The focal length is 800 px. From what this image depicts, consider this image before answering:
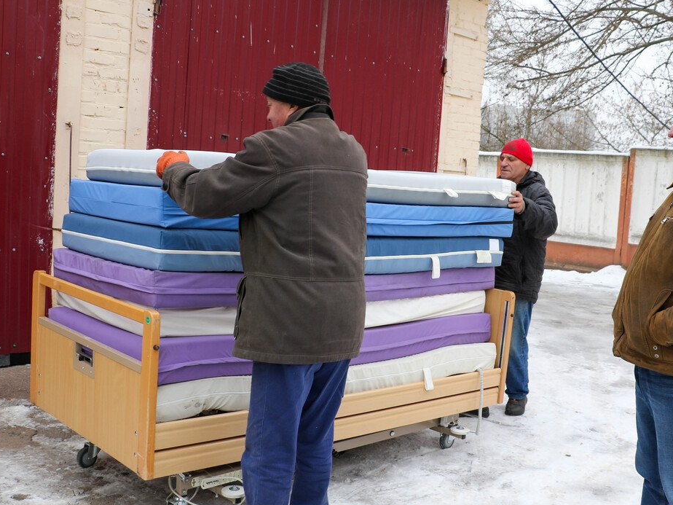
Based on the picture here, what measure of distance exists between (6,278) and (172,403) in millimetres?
2870

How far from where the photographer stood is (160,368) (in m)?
3.20

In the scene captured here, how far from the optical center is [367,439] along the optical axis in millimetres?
4100

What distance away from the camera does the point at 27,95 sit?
18.1 ft

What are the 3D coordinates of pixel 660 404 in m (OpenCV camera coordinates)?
(1.16, 0.55, 2.78)

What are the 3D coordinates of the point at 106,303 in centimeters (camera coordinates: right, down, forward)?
(-98, 22, 348)

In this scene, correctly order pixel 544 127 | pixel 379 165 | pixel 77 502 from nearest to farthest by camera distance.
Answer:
pixel 77 502, pixel 379 165, pixel 544 127

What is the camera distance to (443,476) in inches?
165

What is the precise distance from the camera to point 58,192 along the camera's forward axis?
573 cm

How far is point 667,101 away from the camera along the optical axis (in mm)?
17633

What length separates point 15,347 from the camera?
570 centimetres

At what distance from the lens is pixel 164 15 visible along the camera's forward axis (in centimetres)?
604

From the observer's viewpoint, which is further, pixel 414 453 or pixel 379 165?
pixel 379 165

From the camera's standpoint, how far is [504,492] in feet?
13.1

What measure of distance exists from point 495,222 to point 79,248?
2.27 metres

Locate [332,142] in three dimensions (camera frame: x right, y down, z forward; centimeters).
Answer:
(-1, -41, 300)

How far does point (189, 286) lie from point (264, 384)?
588 mm

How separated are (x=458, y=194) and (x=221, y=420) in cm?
179

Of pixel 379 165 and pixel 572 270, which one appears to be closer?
pixel 379 165

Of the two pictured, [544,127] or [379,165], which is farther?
[544,127]

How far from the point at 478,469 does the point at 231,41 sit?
12.9 ft

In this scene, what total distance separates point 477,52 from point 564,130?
1677 cm

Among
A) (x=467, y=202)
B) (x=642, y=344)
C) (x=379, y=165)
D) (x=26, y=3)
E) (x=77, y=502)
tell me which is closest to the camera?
(x=642, y=344)
